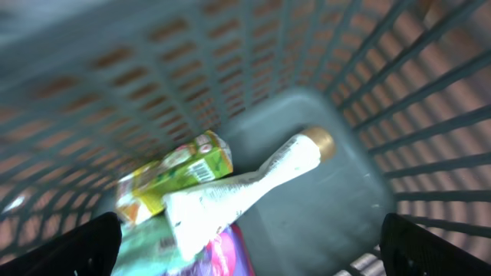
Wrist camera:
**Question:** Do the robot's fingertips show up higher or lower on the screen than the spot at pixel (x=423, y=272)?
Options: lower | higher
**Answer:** higher

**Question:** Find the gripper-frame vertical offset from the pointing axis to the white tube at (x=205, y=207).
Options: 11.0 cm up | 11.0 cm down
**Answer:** 11.0 cm down

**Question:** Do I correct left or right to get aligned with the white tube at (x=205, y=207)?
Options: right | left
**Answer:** left

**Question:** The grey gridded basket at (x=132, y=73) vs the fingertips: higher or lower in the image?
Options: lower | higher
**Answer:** higher

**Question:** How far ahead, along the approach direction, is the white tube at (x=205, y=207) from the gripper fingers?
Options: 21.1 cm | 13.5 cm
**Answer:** 13.5 cm

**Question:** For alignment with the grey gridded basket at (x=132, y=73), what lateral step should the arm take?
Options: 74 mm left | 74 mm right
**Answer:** 74 mm left

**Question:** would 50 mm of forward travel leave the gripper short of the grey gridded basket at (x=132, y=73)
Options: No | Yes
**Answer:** Yes

